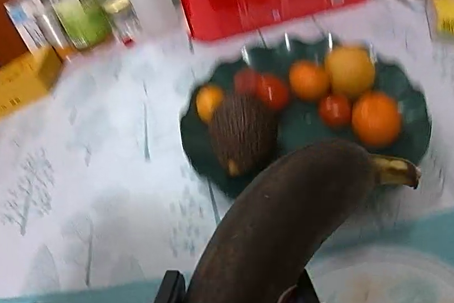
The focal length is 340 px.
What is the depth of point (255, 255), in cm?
10.1
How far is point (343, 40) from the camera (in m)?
0.40
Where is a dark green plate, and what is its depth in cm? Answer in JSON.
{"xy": [415, 135], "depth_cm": 27.2}
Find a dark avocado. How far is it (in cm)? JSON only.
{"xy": [243, 133], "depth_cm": 26.7}
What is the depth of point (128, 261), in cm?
28.1
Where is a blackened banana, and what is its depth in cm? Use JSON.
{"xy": [262, 253], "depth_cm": 10.2}
